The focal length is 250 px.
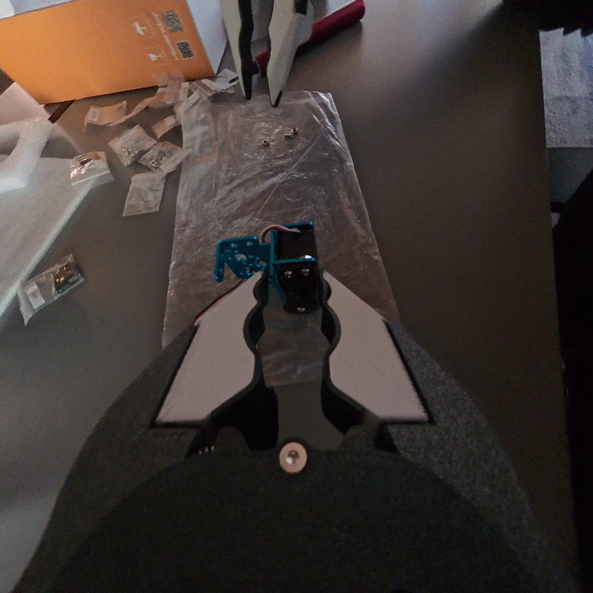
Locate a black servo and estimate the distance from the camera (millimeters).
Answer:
[299,283], 140 millimeters

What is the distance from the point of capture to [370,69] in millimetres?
283

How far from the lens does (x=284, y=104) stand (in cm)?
28.2

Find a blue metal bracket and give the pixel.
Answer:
(240, 257)

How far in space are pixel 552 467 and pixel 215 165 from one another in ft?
1.123

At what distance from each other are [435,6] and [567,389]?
0.452 m

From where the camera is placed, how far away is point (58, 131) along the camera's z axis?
0.337 metres

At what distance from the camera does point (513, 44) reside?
0.262m

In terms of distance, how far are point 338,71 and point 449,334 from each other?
0.319 meters

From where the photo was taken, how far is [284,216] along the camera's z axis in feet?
0.728

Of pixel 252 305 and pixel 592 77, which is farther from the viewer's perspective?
pixel 592 77

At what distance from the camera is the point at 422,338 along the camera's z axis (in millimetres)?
165

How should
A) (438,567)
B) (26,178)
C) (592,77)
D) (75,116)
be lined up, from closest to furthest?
(438,567) → (26,178) → (75,116) → (592,77)

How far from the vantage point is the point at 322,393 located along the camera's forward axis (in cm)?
8.2

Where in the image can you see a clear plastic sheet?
(273, 179)

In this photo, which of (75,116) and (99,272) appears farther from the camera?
(75,116)

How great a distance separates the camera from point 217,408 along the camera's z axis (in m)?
0.065

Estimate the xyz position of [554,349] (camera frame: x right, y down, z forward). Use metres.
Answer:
(0.157, 0.032, 0.151)

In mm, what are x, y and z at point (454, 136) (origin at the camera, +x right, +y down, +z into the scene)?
(144, -145, 227)

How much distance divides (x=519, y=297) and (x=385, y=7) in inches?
16.40
